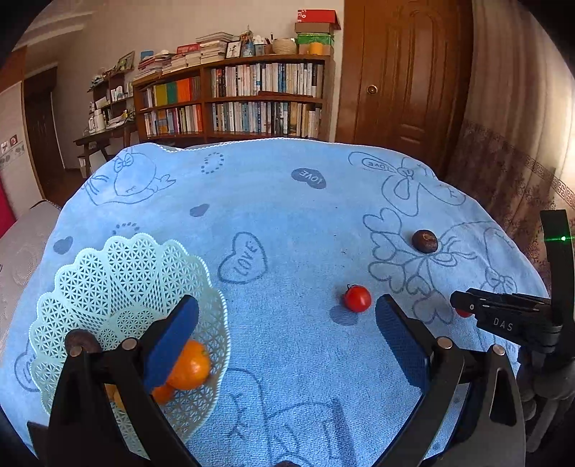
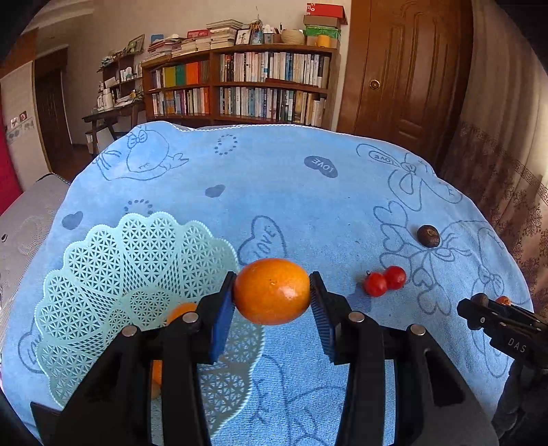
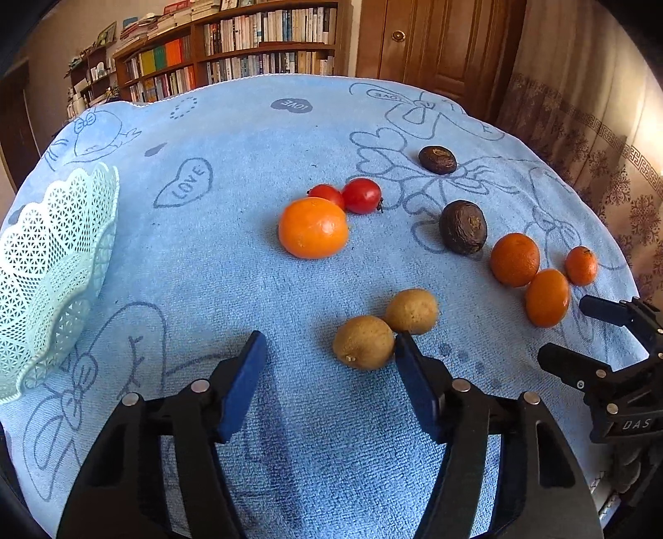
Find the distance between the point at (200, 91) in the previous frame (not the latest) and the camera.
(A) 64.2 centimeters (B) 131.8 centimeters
B
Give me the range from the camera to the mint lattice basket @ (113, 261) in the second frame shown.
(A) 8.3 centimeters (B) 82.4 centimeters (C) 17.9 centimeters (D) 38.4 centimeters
C
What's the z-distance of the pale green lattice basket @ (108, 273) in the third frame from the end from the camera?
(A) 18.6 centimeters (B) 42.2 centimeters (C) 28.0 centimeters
A
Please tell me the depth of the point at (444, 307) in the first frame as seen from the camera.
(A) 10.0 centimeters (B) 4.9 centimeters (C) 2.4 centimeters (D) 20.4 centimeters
D
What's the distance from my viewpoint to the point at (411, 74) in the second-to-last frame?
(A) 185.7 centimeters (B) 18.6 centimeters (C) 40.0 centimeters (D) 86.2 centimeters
D
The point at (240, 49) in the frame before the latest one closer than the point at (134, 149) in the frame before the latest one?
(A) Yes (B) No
B
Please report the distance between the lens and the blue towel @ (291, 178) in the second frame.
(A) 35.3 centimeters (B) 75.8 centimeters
A
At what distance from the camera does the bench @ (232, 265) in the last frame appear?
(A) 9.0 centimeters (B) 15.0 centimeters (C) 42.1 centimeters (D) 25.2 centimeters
B
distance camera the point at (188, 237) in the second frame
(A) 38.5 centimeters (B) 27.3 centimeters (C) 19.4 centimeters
C
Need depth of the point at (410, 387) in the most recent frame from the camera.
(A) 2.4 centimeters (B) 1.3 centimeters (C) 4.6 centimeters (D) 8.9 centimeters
D
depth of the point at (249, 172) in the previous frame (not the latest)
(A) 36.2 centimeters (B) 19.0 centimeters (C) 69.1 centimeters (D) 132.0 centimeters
A
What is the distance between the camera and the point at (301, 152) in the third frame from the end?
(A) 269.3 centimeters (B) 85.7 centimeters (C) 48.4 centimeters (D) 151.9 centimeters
C
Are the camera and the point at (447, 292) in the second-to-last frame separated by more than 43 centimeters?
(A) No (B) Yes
A
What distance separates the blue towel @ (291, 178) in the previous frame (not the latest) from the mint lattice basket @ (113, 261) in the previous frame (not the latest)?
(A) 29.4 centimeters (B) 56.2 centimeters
A
